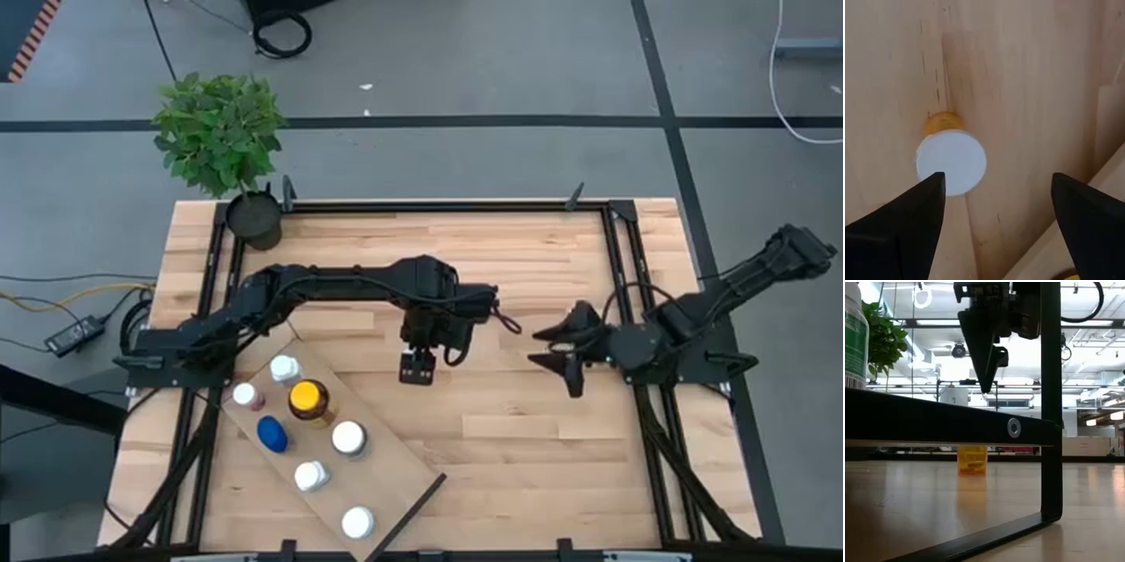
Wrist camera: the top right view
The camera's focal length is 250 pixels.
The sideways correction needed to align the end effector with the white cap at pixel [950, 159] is 0.029 m left.
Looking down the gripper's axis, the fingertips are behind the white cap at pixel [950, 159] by 0.048 m.
